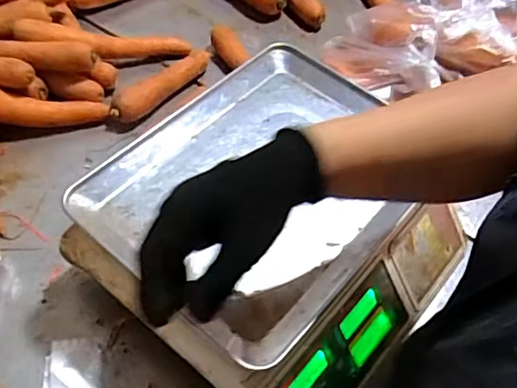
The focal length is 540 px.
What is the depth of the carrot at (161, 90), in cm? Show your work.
Opposite edges: (111, 113), (210, 60)
Physical span: about 14.9 cm
Apparent span = sqrt((210 - 111)^2 + (113 - 60)^2) = 112 px
Depth = focal length * physical span / apparent span = 540 * 14.9 / 112 = 71.8 cm
